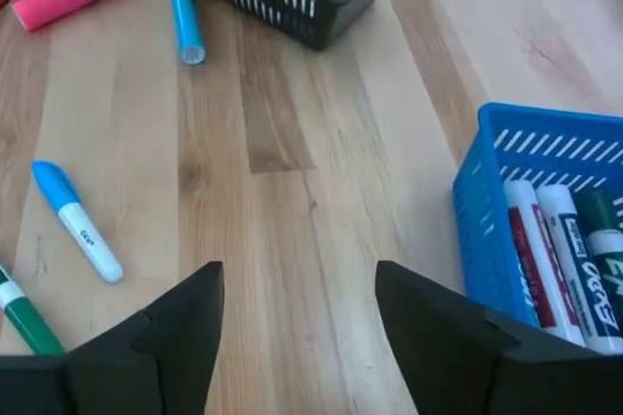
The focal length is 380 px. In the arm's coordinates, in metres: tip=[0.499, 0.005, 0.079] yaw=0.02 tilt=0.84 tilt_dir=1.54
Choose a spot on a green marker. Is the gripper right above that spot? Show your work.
Green marker: at (17, 307)
Spot straight below the gripper: (276, 329)
Error right in the picture ≈ -0.124 m
Error up in the picture ≈ 0.007 m
Picture right, in the arm's axes = (cos(yaw), sin(yaw)) = (cos(0.02), sin(0.02)) = (1.000, 0.020)
Picture up, in the arm's axes = (-sin(yaw), cos(yaw)) = (-0.020, 1.000)
Move = error right × picture right + error up × picture up = -0.124 × (1.000, 0.020) + 0.007 × (-0.020, 1.000) = (-0.124, 0.005) m
Target = tip + move = (0.499, 0.005) + (-0.124, 0.005) = (0.375, 0.010) m
Length of the move = √((-0.124)² + 0.005²) = 0.124 m
Lined up (within 0.02 m)? 0.124 ≥ 0.02, so no
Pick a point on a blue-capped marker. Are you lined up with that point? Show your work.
Blue-capped marker: at (51, 178)
Spot straight below the gripper: (276, 329)
Error right in the picture ≈ -0.125 m
Error up in the picture ≈ 0.079 m
Picture right, in the arm's axes = (cos(yaw), sin(yaw)) = (cos(0.02), sin(0.02)) = (1.000, 0.020)
Picture up, in the arm's axes = (-sin(yaw), cos(yaw)) = (-0.020, 1.000)
Move = error right × picture right + error up × picture up = -0.125 × (1.000, 0.020) + 0.079 × (-0.020, 1.000) = (-0.127, 0.076) m
Target = tip + move = (0.499, 0.005) + (-0.127, 0.076) = (0.372, 0.081) m
Length of the move = √((-0.127)² + 0.076²) = 0.148 m
Lined up (within 0.02 m)? 0.148 ≥ 0.02, so no
